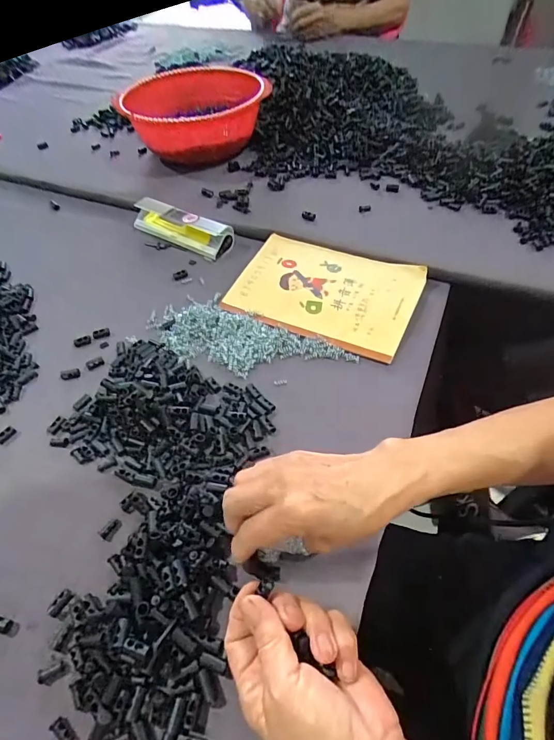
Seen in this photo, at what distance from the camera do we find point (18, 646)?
11.46 inches

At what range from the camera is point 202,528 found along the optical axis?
12.63 inches

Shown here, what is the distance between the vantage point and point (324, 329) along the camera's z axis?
458mm

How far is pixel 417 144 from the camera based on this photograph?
649 mm

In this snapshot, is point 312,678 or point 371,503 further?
point 371,503

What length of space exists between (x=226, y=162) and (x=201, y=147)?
0.053 m

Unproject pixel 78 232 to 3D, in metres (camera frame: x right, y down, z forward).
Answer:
(-0.314, -0.217, 0.649)

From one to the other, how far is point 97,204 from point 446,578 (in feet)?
2.285

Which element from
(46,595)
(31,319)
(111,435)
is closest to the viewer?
(46,595)

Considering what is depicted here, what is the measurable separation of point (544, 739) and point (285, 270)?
0.458 metres

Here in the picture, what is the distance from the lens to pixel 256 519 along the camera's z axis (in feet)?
0.913

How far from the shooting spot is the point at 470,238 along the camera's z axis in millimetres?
578

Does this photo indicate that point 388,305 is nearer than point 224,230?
Yes

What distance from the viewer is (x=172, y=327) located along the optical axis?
47.1 centimetres

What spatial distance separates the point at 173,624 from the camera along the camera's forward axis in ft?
0.927

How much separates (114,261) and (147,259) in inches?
2.45

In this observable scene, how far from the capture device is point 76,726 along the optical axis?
260 millimetres

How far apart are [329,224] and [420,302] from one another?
0.582 feet

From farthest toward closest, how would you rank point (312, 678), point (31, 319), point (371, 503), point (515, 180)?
1. point (515, 180)
2. point (31, 319)
3. point (371, 503)
4. point (312, 678)

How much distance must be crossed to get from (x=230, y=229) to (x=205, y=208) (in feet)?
0.255

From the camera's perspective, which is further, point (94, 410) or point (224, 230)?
point (224, 230)

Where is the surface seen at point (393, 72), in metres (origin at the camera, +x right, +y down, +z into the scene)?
(0.247, -0.632, 0.874)

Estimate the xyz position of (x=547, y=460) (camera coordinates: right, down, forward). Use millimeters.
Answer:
(190, 63, 289)
